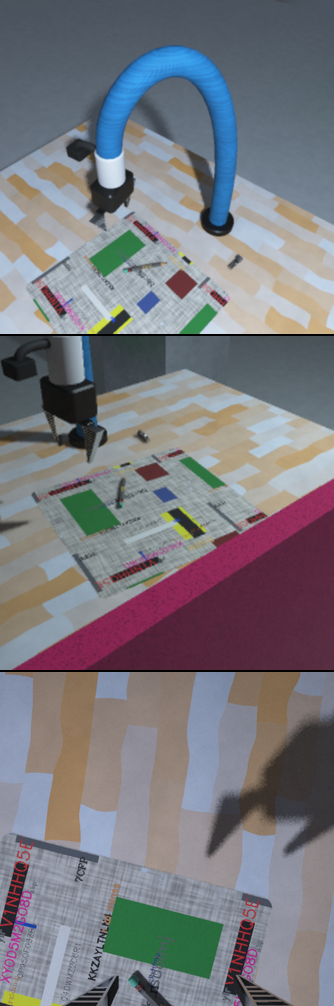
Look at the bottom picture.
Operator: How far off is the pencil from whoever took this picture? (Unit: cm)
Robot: 27.2 cm
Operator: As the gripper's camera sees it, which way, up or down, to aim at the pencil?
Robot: down
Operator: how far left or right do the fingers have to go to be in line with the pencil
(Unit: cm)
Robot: 3.0 cm to the left
